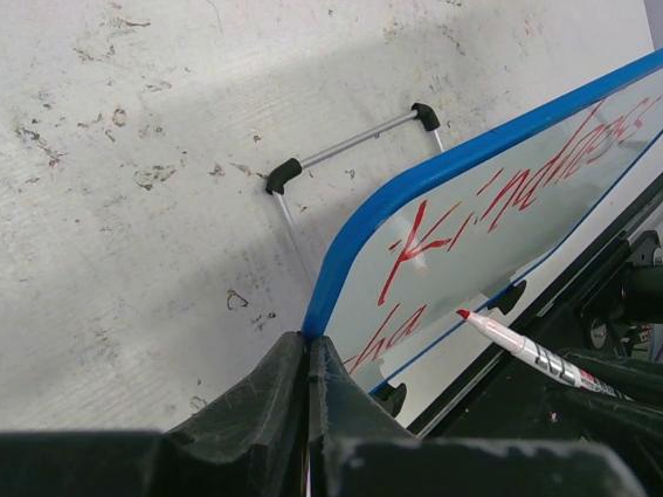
side-to-side offset of the marker from fingertips
I need it in cm. Number only. Positive means right.
Answer:
8.8
side-to-side offset of the thin metal bar at (409, 116) from fingertips
I need it in cm. Number only. Positive means right.
Answer:
6.2
Along the approach direction, how far must the gripper still advance to reach the thin metal bar at (409, 116)? I need it in cm. Number only.
Answer:
24.2
How much further along its pointing direction must the tool tip go to reach the level of the marker? I need it in cm. Number only.
Answer:
4.4
